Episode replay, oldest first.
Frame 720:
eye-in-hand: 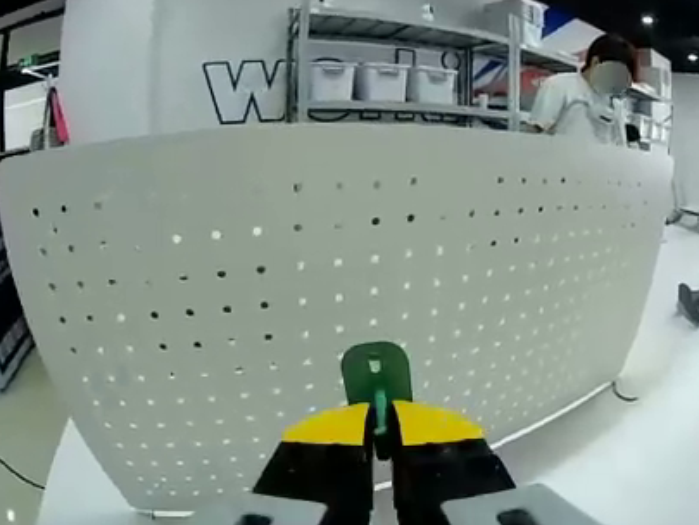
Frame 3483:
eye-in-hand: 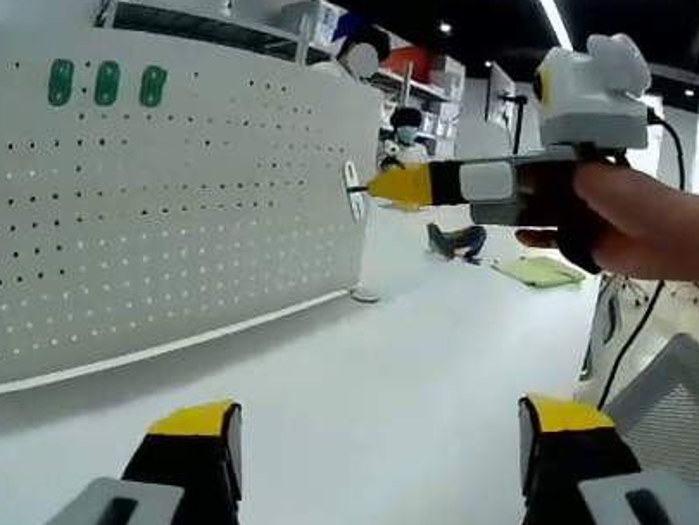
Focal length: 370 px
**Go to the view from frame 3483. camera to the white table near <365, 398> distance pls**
The depth is 39.4 centimeters.

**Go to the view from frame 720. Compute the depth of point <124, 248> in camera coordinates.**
Around 19.9 centimeters.

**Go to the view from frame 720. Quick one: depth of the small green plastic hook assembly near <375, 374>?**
About 12.4 centimeters from the camera.

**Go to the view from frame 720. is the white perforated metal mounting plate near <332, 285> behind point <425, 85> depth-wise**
No

